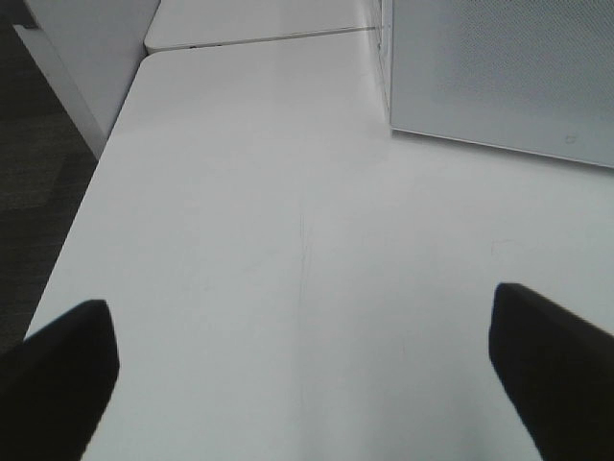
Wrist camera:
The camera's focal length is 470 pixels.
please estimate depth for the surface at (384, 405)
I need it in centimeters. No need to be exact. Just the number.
35

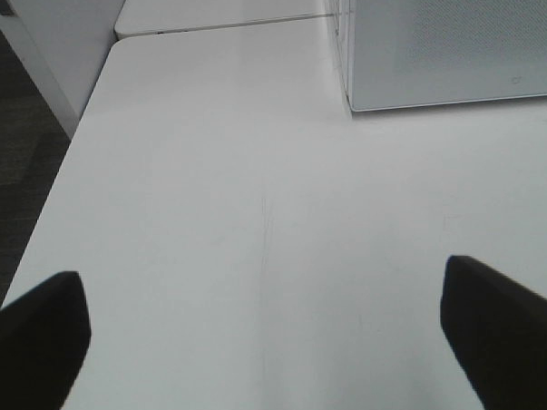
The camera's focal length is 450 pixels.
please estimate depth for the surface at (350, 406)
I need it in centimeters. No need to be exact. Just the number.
34

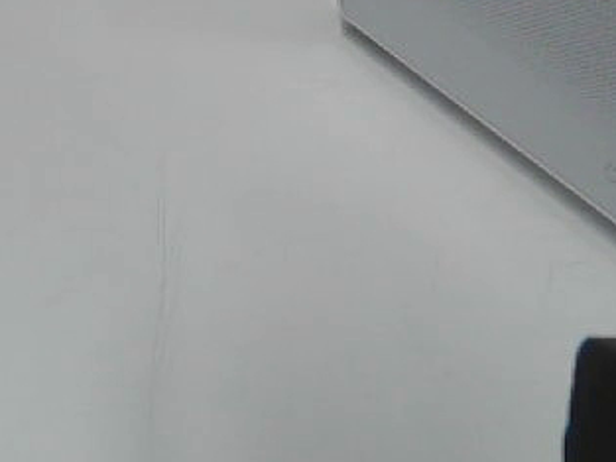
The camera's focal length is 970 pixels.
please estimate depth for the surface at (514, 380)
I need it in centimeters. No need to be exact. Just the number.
42

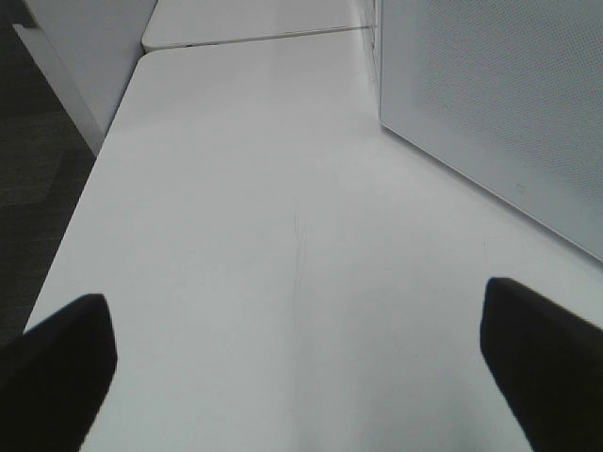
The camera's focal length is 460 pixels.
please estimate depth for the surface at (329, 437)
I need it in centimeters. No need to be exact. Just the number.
34

